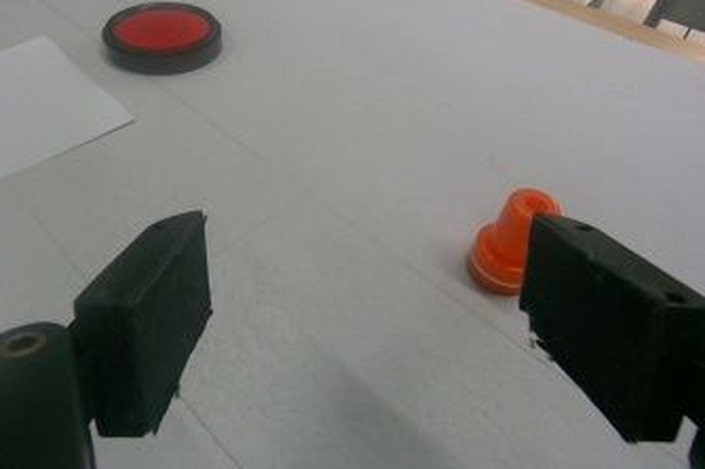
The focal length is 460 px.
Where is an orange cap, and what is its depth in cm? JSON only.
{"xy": [497, 254], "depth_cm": 16.5}
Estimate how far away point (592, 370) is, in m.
0.08
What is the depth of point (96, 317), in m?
0.07
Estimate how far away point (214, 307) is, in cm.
16.1
